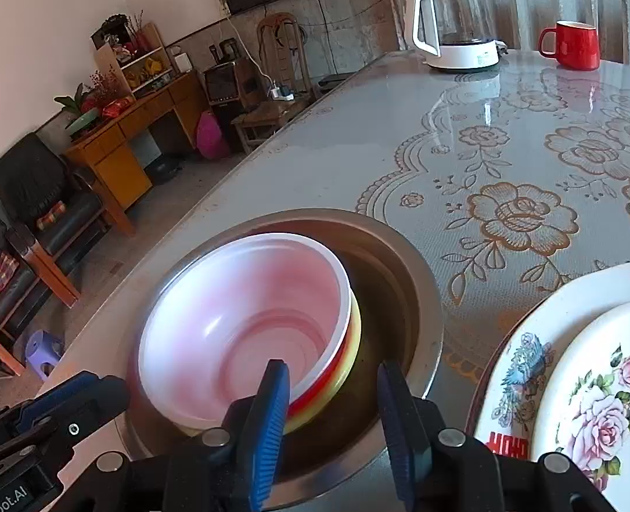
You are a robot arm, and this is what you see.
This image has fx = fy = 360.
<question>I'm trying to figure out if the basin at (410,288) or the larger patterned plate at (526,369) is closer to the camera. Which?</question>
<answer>the larger patterned plate</answer>
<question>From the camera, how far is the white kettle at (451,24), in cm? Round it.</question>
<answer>about 47 centimeters</answer>
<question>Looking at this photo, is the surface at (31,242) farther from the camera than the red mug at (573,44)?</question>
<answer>yes</answer>
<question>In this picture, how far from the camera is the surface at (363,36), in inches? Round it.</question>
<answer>about 70 inches</answer>
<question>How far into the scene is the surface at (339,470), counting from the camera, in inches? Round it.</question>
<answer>about 4 inches</answer>
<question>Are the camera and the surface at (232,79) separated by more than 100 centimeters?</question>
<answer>yes</answer>
